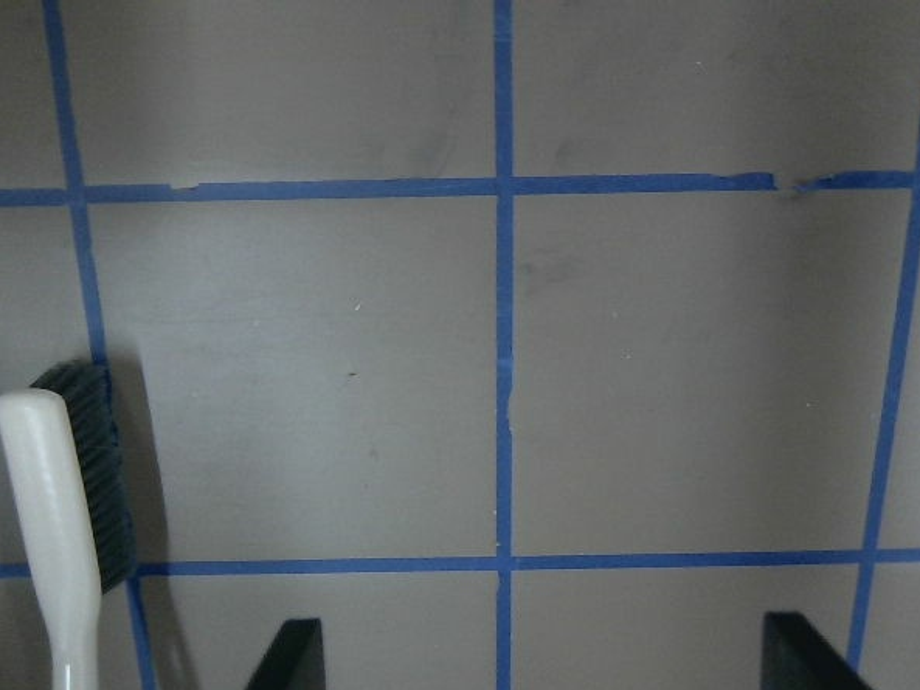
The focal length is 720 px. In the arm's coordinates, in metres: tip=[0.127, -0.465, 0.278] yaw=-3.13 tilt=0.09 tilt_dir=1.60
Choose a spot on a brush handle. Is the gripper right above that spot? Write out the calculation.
Brush handle: at (38, 434)
Where the gripper would land: (508, 378)
Offset right in the picture: about -0.255 m
Offset up in the picture: about -0.013 m
Picture right, in the arm's axes = (cos(yaw), sin(yaw)) = (cos(-3.13), sin(-3.13)) = (-1.000, -0.012)
Picture up, in the arm's axes = (-sin(yaw), cos(yaw)) = (0.012, -1.000)
Move = offset right * picture right + offset up * picture up = -0.255 * (-1.000, -0.012) + (-0.013) * (0.012, -1.000) = (0.255, 0.016) m
Goal = tip + move = (0.127, -0.465) + (0.255, 0.016) = (0.382, -0.449) m
Distance to move = sqrt(0.255^2 + 0.016^2) = 0.256 m
Lined up (within 0.02 m)? 0.256 >= 0.02, so no
